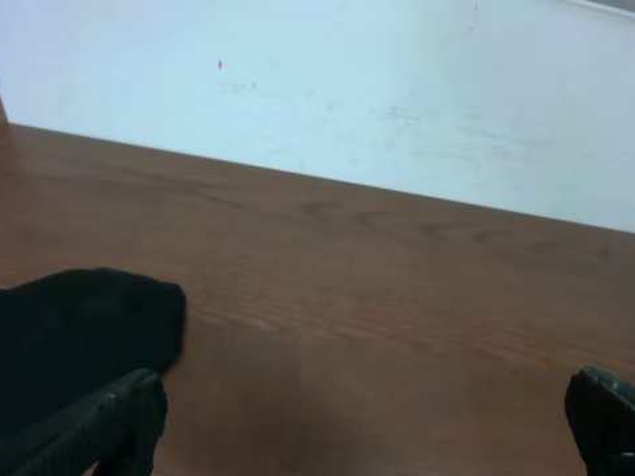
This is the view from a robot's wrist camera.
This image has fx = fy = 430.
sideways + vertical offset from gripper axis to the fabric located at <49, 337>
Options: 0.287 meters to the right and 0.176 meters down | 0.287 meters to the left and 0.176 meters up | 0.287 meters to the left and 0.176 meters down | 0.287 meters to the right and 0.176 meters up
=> 0.287 meters to the left and 0.176 meters down
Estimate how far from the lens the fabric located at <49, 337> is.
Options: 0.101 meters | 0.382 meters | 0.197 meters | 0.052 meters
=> 0.382 meters
